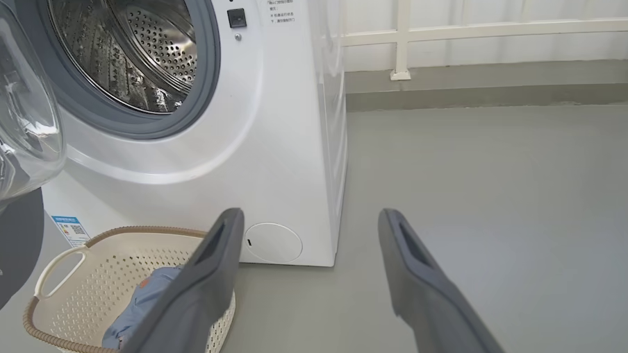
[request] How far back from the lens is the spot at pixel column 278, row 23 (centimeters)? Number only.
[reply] 39.2
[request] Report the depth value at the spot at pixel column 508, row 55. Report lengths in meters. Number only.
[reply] 1.219
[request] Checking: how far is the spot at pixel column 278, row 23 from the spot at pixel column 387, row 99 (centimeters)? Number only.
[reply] 80.6
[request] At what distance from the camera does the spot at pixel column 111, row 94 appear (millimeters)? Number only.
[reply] 561
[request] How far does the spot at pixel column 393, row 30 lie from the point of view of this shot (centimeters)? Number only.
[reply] 110.3
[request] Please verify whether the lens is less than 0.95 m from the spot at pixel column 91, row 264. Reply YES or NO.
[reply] YES
